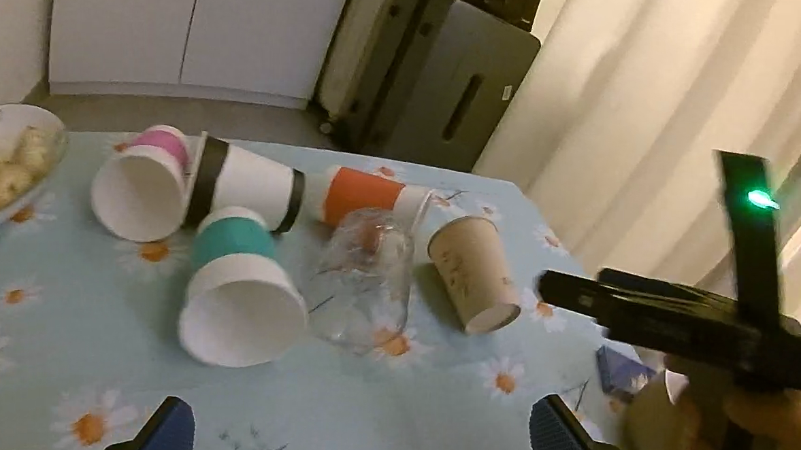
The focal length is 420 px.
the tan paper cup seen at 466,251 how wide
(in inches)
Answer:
2.2 inches wide.
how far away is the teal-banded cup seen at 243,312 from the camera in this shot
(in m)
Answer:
I'd say 0.235 metres.
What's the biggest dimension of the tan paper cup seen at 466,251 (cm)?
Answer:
About 10.2 centimetres, I think.
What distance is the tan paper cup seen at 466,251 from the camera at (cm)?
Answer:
The camera is 34.9 centimetres from the tan paper cup seen at 466,251.
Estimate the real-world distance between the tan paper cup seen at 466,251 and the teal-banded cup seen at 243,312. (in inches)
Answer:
Just about 7.8 inches.
